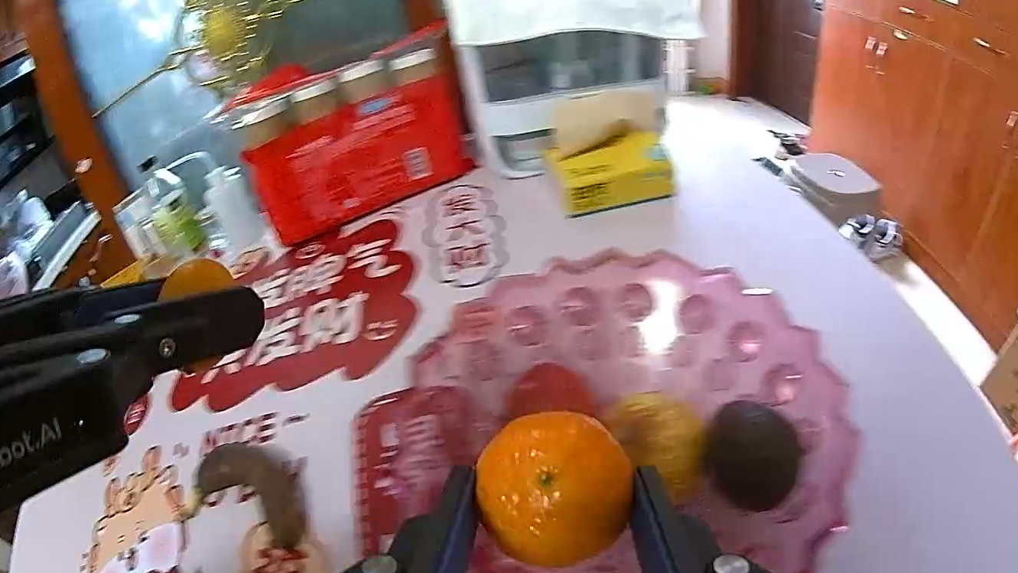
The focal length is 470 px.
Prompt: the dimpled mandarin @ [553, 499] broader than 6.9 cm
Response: no

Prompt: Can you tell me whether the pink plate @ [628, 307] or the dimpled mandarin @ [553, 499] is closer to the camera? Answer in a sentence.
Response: The dimpled mandarin is closer.

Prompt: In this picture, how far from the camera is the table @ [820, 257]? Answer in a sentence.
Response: I'd estimate 42.7 cm.

